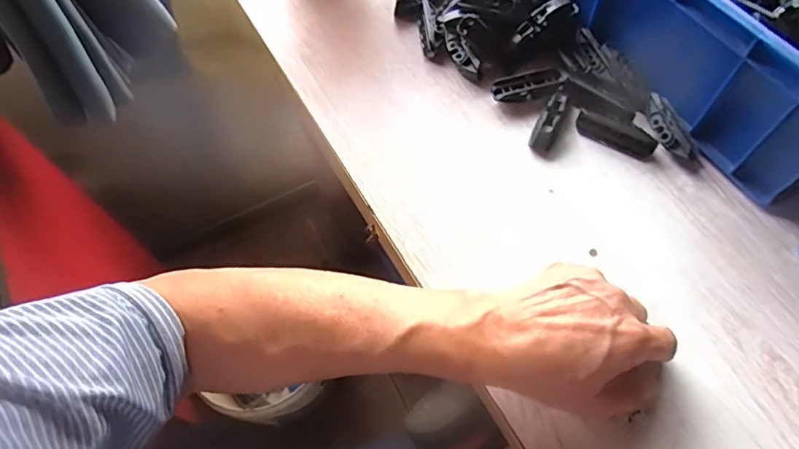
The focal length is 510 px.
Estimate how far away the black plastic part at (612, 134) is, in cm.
46.4
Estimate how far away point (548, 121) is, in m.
0.462
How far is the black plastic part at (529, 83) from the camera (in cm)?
49.0
